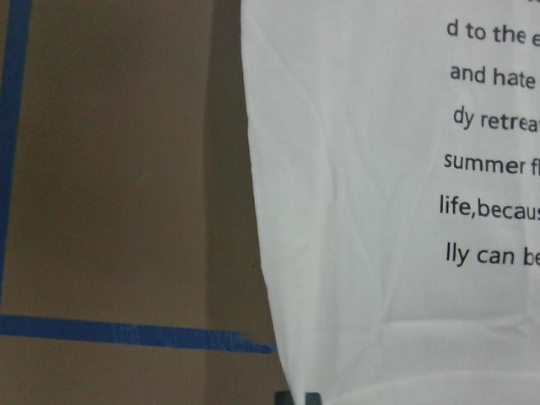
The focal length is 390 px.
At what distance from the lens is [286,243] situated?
181 millimetres

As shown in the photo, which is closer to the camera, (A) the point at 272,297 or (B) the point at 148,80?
(A) the point at 272,297

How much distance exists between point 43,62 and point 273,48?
0.375 ft

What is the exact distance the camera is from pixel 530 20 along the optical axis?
20.3 centimetres

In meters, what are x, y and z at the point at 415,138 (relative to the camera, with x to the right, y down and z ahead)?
(0.073, -0.033, 0.198)

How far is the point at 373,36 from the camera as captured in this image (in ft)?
0.65

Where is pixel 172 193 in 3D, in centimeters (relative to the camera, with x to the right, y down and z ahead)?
(-4.9, -0.6, 19.5)

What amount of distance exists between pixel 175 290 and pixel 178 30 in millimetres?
131

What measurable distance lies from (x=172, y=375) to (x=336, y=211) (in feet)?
0.38

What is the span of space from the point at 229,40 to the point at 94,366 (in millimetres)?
177

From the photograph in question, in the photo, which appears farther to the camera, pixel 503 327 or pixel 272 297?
pixel 503 327

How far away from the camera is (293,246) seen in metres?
0.18

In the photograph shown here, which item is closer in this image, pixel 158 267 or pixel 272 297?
pixel 272 297

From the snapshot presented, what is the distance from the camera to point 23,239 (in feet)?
0.63

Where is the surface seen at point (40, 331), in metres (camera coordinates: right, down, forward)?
(-0.113, 0.062, 0.192)

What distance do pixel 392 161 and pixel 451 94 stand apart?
47 millimetres

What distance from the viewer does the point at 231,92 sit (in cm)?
20.1

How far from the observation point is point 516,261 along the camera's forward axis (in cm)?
19.7

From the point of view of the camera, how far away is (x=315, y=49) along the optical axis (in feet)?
0.64

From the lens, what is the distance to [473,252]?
0.646 ft

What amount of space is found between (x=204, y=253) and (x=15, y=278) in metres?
0.09
